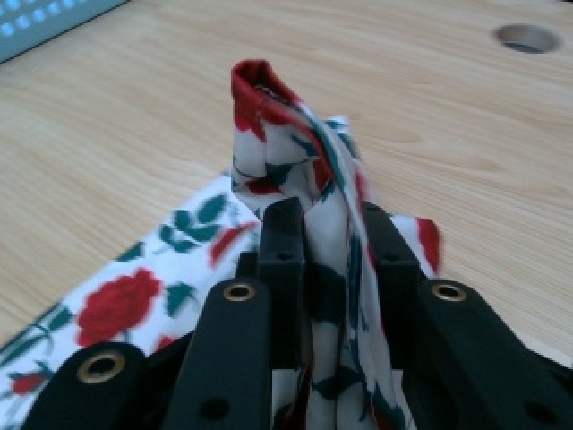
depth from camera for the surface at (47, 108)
Approximately 0.284 meters

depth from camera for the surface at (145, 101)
Approximately 0.284 meters

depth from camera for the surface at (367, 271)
Approximately 0.076 meters

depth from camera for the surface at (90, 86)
Approximately 0.300 meters

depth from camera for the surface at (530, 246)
Approximately 0.192 meters

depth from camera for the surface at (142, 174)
Approximately 0.235 meters

